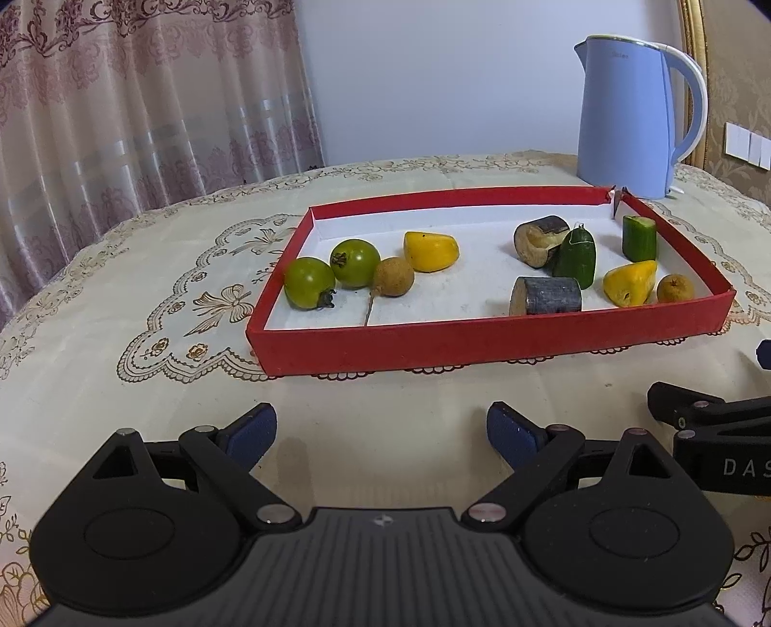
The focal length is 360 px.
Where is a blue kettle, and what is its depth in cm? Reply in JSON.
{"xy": [627, 146], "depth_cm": 36.0}
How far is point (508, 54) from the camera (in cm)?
87.2
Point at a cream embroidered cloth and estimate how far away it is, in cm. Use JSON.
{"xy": [135, 338], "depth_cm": 25.2}
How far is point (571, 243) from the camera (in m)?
0.223
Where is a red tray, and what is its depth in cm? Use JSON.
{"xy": [448, 342], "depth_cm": 17.6}
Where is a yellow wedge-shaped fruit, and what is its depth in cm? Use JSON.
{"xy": [427, 251], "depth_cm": 25.5}
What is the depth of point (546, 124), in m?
0.983
